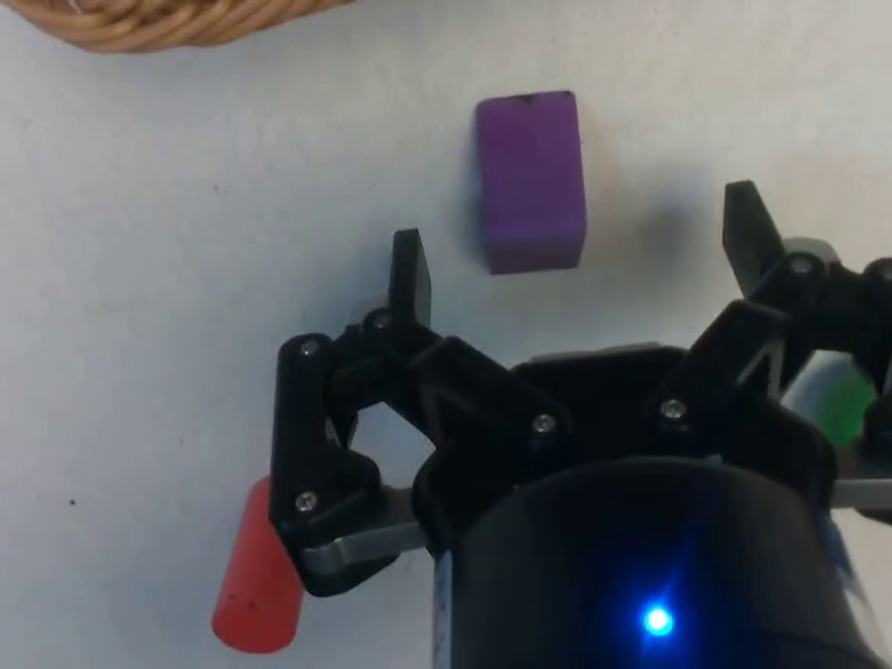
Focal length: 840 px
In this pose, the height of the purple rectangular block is three centimetres.
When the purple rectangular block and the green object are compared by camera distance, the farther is the green object.
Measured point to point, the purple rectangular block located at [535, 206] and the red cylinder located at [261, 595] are sixteen centimetres apart.
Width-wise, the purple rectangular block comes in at three centimetres.
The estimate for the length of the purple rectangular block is five centimetres.
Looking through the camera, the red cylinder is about twenty-eight centimetres away.
